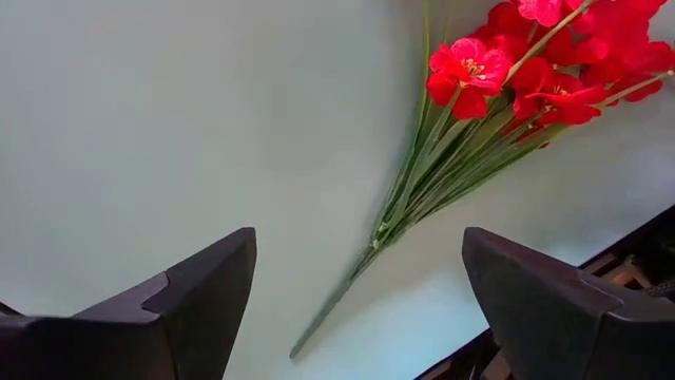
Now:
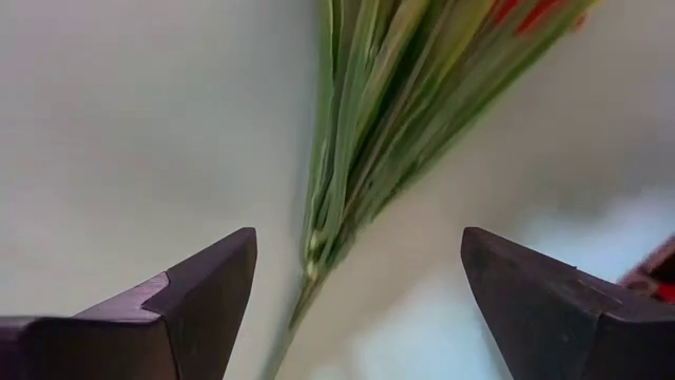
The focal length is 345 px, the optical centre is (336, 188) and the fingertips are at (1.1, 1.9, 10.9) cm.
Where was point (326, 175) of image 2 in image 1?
[398, 192]
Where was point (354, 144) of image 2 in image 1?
[416, 182]
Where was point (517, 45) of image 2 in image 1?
[511, 149]
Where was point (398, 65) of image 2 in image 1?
[444, 151]
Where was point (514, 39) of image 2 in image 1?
[510, 145]
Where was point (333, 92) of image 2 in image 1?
[412, 155]
